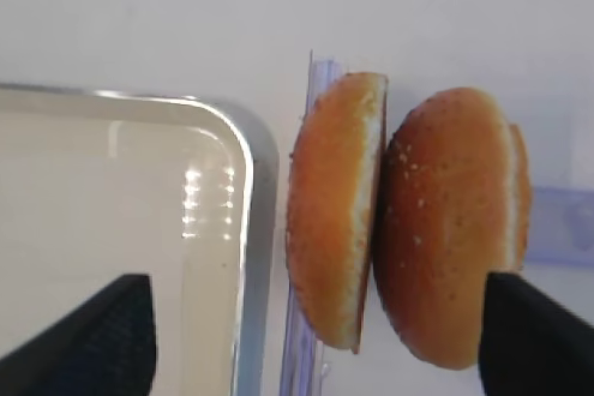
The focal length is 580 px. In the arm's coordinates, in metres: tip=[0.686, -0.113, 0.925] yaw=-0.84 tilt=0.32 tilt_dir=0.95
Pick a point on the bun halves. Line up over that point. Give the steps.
Bun halves: at (417, 221)
Spot straight below the gripper: (326, 270)
Error right in the image ≈ 0.026 m
Error up in the image ≈ 0.013 m
Image right, in the arm's axes = (cos(yaw), sin(yaw)) = (cos(-0.84), sin(-0.84)) = (0.667, -0.745)
Image up, in the arm's axes = (-sin(yaw), cos(yaw)) = (0.745, 0.667)
Move = error right * image right + error up * image up = 0.026 * (0.667, -0.745) + 0.013 * (0.745, 0.667) = (0.027, -0.011) m
Target = tip + move = (0.686, -0.113) + (0.027, -0.011) = (0.713, -0.124) m
Distance to move = sqrt(0.027^2 + (-0.011)^2) = 0.029 m
Lined up before the move (within 0.02 m)? 0.029 >= 0.02, so no
